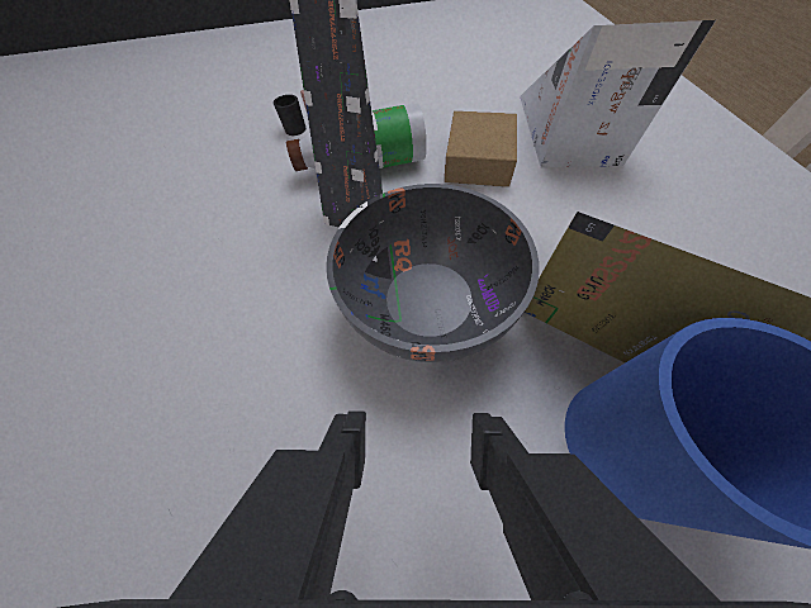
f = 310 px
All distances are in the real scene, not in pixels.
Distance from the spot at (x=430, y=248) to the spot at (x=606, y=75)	21.1 centimeters
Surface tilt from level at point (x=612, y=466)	90 deg
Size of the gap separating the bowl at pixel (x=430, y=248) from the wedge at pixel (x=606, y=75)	14.2 centimeters
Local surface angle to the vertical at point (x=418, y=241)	44 deg
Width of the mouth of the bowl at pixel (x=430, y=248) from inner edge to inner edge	13.5 centimeters
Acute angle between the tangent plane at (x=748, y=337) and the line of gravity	0 deg
